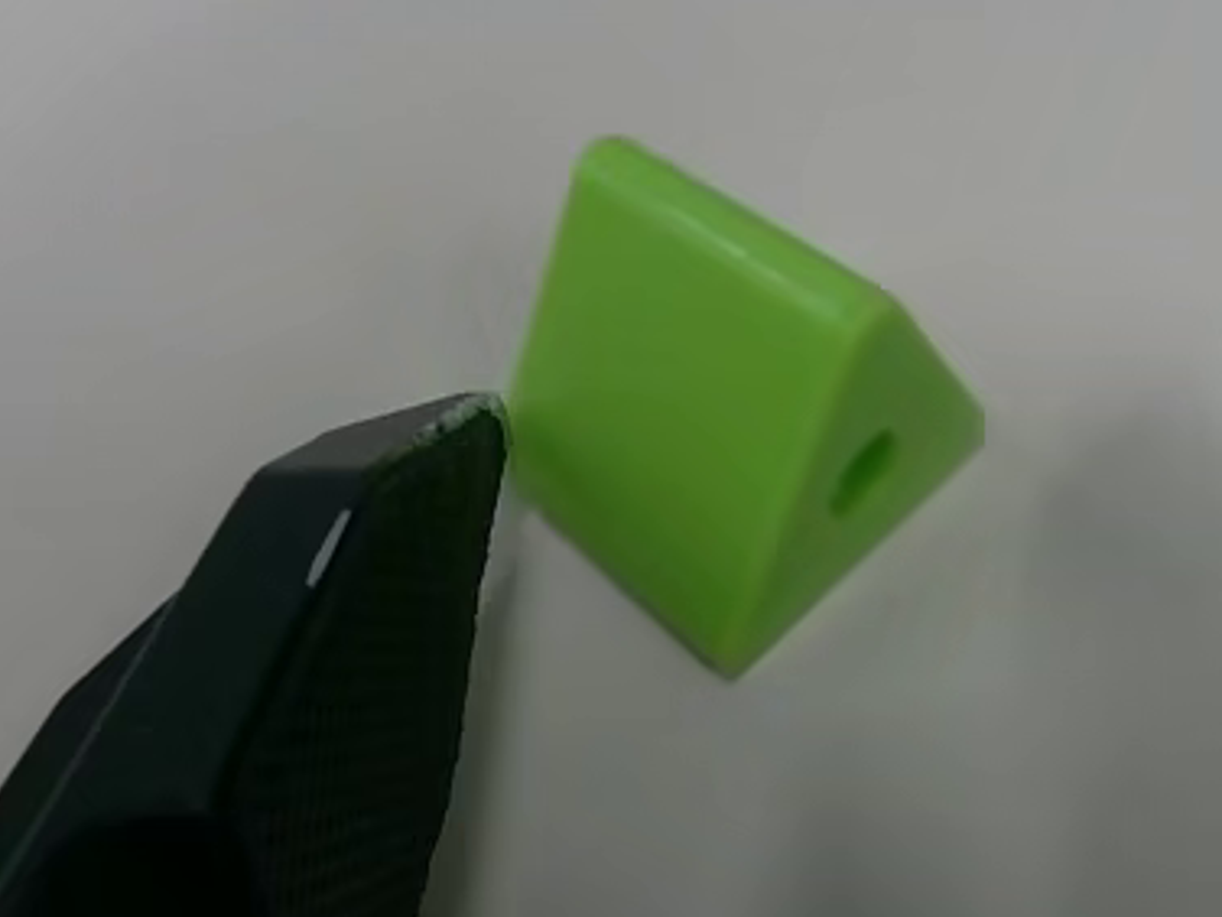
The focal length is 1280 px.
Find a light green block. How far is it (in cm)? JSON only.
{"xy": [716, 391], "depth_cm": 9.8}
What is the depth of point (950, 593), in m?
0.12
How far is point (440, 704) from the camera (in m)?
0.08
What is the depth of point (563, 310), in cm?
10.6
